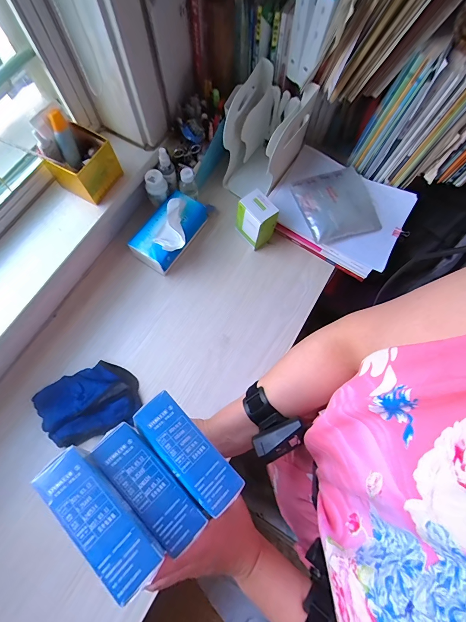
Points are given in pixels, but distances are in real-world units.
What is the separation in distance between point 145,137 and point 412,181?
63.1 cm

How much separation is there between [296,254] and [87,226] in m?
0.49

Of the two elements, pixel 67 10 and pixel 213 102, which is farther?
pixel 213 102

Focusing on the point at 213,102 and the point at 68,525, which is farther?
the point at 213,102

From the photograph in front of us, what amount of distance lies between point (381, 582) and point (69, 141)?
30.41 inches

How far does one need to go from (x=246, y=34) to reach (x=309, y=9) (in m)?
0.15

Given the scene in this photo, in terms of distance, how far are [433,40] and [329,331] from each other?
1.689ft

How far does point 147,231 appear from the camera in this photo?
0.70m

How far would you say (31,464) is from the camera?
2.140ft

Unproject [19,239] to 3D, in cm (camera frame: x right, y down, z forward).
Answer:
(-45.0, -14.9, 65.4)

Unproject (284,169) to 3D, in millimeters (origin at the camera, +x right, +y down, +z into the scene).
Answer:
(149, -408, 901)

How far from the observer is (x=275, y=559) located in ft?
1.19

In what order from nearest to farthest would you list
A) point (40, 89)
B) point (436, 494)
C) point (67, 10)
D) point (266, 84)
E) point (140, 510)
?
point (436, 494) → point (140, 510) → point (67, 10) → point (266, 84) → point (40, 89)

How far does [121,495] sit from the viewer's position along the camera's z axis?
0.26 m

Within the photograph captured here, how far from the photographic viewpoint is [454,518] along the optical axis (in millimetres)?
196

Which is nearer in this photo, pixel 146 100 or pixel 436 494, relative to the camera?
pixel 436 494

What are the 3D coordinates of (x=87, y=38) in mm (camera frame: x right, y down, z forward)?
(-238, -447, 510)

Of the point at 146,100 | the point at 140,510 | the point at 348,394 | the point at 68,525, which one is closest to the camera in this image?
the point at 68,525

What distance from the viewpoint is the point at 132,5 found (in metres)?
0.49

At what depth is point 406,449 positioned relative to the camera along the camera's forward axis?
0.23 metres

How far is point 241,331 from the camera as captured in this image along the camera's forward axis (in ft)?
2.35

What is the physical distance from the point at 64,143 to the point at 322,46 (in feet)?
1.69

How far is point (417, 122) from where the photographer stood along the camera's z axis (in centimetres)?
63.4
